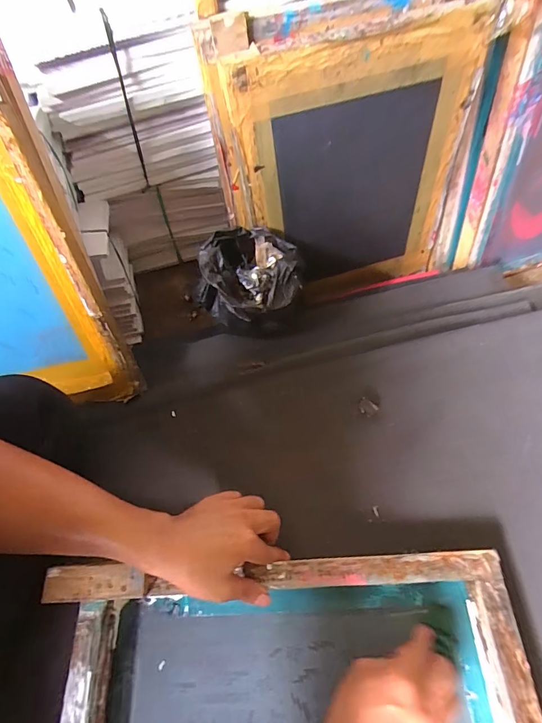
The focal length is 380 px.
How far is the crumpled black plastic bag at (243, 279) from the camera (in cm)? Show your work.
Endpoints: (197, 286), (303, 286)
Real span: about 17.6 cm
Span in pixels = 303 - 197 = 106 px
Distance = focal length * real span / span in pixels = 380 * 17.6 / 106 = 63.1 cm
